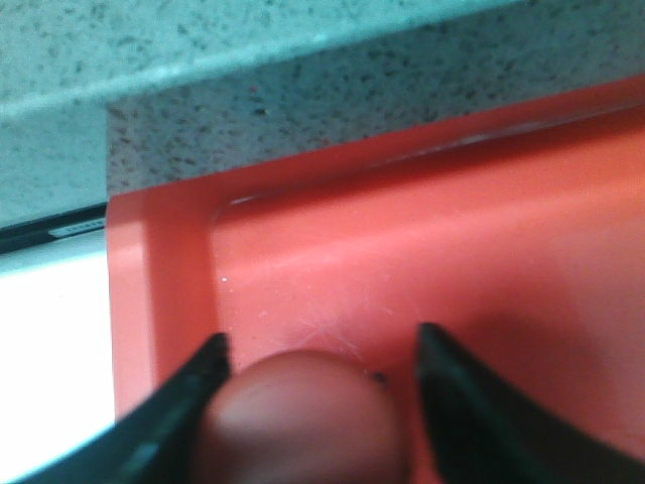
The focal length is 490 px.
the spot at pixel x=95, y=23 depth: 100 mm
which nearer the spot at pixel x=308, y=284 vs the spot at pixel x=360, y=408: the spot at pixel x=360, y=408
the spot at pixel x=173, y=160 depth from viewpoint: 121 mm
Euclidean distance the spot at pixel x=360, y=408 to the spot at pixel x=95, y=23: 90 mm
closest between the spot at pixel x=252, y=78 and the spot at pixel x=148, y=357: the spot at pixel x=252, y=78
lens-to-spot at pixel x=252, y=378 distance: 91 mm
